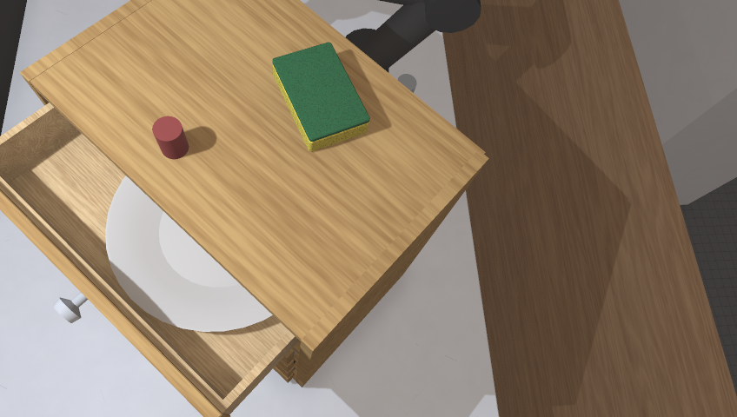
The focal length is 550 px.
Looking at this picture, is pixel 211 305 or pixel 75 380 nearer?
pixel 211 305

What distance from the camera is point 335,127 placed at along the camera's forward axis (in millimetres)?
544

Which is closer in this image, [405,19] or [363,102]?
[363,102]

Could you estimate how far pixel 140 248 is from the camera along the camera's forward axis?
1.913 ft

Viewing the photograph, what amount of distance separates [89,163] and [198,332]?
23.4cm

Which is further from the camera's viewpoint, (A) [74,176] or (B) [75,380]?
(B) [75,380]

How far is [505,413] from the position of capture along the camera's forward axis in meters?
1.567

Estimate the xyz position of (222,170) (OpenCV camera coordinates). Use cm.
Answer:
(-14.5, -3.7, 54.2)

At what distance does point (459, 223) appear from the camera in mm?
1089

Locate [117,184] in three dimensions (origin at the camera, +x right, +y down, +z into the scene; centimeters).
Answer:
(-28.2, -2.7, 61.7)

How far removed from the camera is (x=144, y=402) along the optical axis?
89.6 centimetres

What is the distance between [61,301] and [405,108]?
0.392m

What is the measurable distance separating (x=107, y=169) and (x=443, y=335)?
0.640 m

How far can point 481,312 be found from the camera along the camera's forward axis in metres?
1.028

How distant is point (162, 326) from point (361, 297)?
0.714 feet

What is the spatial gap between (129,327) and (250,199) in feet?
0.522

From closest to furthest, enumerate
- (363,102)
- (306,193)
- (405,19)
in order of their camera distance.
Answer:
(306,193) < (363,102) < (405,19)

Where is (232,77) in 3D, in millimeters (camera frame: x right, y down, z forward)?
(-144, -139, 582)

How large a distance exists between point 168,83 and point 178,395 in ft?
1.851

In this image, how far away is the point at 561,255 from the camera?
4.044 feet

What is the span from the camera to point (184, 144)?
53.0cm

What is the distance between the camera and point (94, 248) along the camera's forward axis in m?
0.588

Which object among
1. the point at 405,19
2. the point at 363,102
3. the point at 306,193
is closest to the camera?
the point at 306,193
